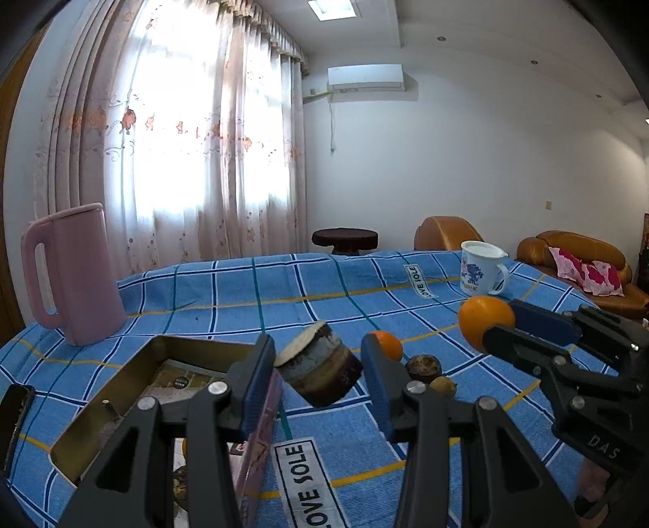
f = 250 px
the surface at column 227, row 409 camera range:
7.0 cm
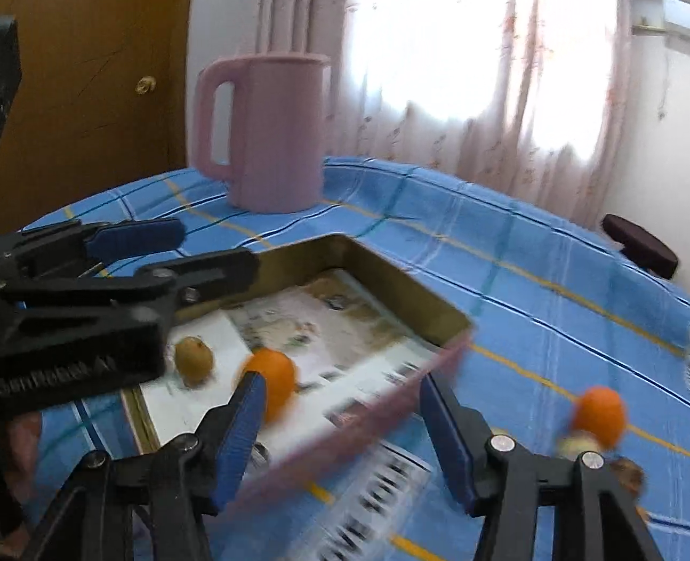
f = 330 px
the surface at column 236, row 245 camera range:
32.7 cm
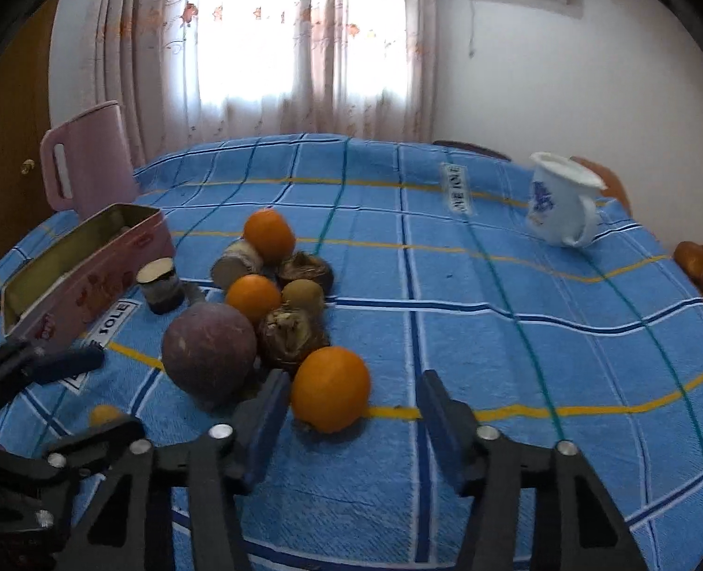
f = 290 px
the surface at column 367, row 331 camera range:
16.7 cm
